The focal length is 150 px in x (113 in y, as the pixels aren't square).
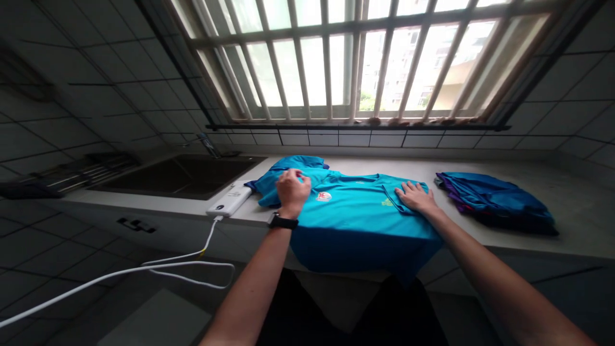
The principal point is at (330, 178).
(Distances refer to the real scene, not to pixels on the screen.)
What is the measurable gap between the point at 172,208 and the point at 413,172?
872mm

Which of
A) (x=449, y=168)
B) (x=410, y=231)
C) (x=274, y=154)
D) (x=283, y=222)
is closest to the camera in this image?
(x=283, y=222)

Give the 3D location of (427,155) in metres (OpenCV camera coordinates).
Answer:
(0.470, -0.145, 0.730)

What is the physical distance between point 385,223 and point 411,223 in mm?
62

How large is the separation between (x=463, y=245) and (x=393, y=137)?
577 mm

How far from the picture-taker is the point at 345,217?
1.312ft

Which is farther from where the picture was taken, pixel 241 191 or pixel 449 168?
pixel 449 168

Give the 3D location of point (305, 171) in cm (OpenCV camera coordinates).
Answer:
(-8.3, -2.6, 51.1)

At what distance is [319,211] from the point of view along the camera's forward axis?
1.378 feet

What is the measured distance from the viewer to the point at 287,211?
0.315m

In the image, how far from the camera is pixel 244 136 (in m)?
0.801

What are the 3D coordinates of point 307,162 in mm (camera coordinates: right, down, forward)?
(-84, -75, 564)

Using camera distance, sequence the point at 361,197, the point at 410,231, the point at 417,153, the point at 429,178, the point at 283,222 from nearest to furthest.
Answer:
the point at 283,222, the point at 410,231, the point at 361,197, the point at 429,178, the point at 417,153

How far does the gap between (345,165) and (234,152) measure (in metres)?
0.612

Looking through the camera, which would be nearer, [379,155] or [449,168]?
[449,168]

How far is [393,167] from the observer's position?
65.2cm

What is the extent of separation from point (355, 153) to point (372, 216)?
48.8 cm

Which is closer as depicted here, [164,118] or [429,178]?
[429,178]

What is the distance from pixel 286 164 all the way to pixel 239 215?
0.258 meters

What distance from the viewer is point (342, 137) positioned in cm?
72.8

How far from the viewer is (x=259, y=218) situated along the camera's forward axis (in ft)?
1.352

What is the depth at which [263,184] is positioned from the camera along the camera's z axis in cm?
46.8

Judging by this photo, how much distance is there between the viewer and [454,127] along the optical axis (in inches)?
24.06
